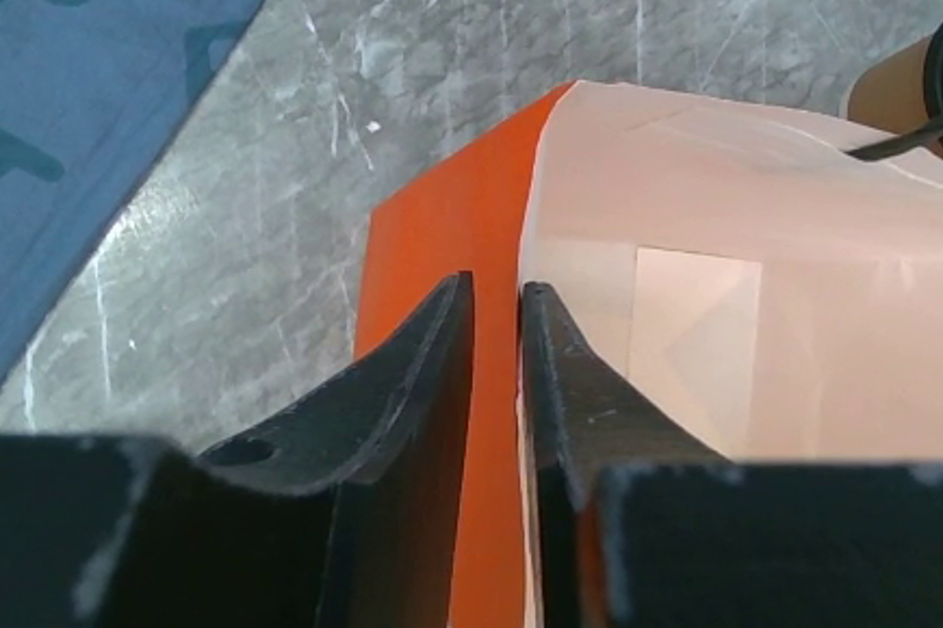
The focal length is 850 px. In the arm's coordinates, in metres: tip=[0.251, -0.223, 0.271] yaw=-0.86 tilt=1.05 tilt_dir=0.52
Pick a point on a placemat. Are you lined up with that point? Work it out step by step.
Placemat: pixel (53, 59)
Going straight down, the gripper lands at: (342, 306)
Error right in the picture ≈ -0.128 m
Error up in the picture ≈ 0.103 m
Picture right, in the arm's axes = (cos(yaw), sin(yaw)) = (cos(-0.86), sin(-0.86)) = (0.652, -0.758)
Picture up, in the arm's axes = (-sin(yaw), cos(yaw)) = (0.758, 0.652)
Move = error right × picture right + error up × picture up = -0.128 × (0.652, -0.758) + 0.103 × (0.758, 0.652) = (-0.005, 0.164) m
New position = tip + move = (0.251, -0.223) + (-0.005, 0.164) = (0.246, -0.059) m
Distance to move = √((-0.005)² + 0.164²) = 0.164 m
Lined up (within 0.02 m)? 0.164 ≥ 0.02, so no
